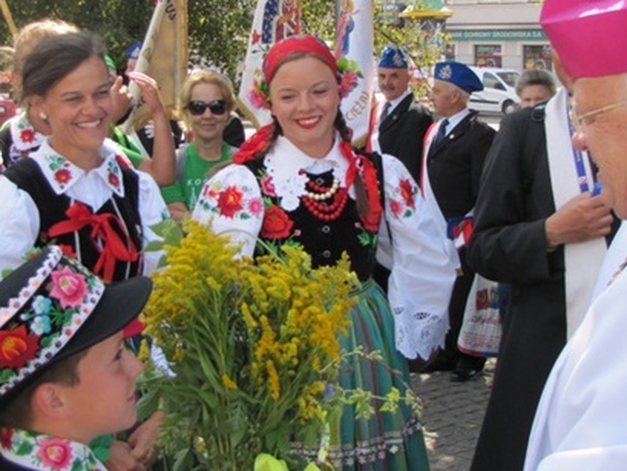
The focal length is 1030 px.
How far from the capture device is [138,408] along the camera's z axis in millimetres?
2323

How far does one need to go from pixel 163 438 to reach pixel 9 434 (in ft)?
1.12

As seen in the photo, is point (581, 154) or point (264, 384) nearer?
point (264, 384)

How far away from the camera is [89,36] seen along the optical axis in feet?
12.1

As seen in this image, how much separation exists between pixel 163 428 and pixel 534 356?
183 cm

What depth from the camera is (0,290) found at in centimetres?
208

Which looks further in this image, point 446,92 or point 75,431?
point 446,92

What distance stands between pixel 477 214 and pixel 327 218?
620 mm

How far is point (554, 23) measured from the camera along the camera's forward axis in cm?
202

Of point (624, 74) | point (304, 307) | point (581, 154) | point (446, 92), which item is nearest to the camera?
point (624, 74)

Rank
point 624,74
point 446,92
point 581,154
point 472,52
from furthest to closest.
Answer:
point 472,52 > point 446,92 > point 581,154 > point 624,74

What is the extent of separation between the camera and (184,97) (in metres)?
5.88

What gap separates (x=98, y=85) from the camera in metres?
3.53

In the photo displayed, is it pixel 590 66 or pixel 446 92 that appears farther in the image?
pixel 446 92

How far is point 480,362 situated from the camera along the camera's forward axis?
756 cm

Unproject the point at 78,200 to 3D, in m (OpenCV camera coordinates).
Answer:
(-0.81, -0.12, 3.54)

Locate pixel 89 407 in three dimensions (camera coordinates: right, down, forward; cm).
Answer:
(-47, 36, 216)

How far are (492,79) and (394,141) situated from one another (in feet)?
81.3

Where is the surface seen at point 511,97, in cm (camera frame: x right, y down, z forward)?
(595, -415, 3068)

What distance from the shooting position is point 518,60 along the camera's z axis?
45727 mm

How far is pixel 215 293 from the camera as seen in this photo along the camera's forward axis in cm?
218

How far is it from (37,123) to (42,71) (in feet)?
1.10

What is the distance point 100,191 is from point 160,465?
968mm
